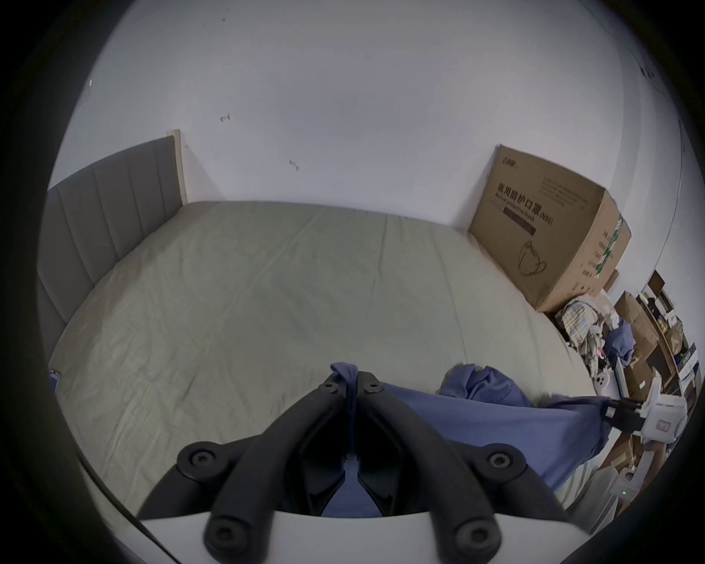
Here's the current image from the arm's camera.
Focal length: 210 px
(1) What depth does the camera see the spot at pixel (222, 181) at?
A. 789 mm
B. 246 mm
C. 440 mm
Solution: A.
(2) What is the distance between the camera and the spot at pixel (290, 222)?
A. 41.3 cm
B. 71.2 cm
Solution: B.
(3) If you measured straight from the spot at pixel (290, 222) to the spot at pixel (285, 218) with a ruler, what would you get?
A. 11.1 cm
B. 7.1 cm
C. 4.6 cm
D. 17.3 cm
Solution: C.
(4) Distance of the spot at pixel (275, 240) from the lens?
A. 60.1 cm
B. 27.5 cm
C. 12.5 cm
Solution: A.
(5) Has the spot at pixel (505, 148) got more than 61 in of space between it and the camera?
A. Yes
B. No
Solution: B.
